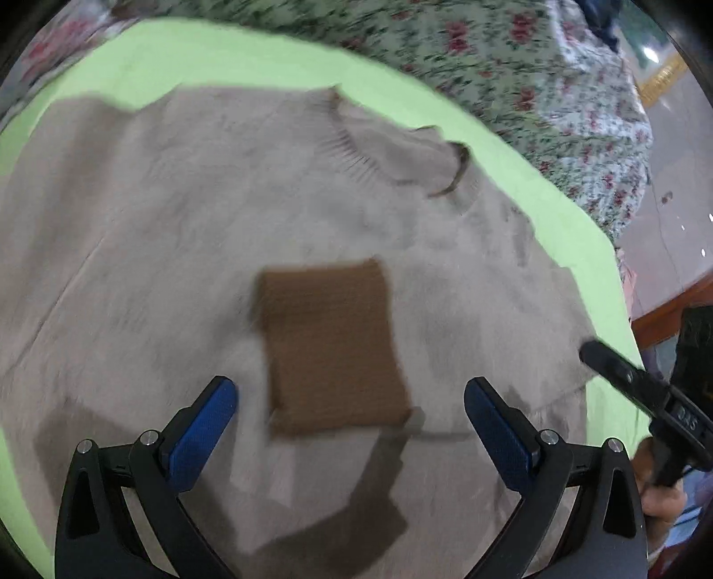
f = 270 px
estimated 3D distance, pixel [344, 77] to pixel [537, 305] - 27.0 cm.
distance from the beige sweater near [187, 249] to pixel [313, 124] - 11.4 cm.
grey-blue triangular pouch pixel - Not in frame.
